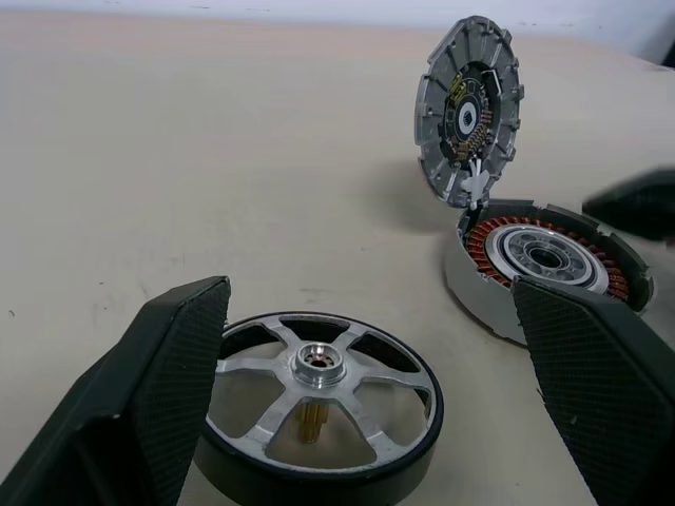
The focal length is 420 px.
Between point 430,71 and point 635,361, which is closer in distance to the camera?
point 635,361

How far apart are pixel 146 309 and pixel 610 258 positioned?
222 mm

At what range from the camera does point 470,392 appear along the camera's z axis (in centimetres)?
16.3

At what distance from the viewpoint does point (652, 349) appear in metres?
0.065

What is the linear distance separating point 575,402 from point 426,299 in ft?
0.416

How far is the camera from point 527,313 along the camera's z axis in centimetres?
9.8

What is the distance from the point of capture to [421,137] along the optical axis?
18.7cm

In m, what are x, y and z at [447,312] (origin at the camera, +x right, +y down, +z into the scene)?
(0.053, 0.026, 0.198)

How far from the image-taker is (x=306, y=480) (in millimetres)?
102

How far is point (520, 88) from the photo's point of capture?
9.12 inches

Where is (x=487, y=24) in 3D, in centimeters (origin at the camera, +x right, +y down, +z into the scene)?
(7.2, -11.2, 19.6)

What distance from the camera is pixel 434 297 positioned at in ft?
0.677

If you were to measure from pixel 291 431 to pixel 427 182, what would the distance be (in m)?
0.126

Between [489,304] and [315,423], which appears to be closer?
[315,423]

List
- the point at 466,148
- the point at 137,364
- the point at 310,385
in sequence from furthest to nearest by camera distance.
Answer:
1. the point at 466,148
2. the point at 310,385
3. the point at 137,364

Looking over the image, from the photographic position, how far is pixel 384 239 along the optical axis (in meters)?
0.238

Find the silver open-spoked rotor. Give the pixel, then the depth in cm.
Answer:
[316,405], 13.6 cm

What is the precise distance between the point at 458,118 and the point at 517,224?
0.066 m
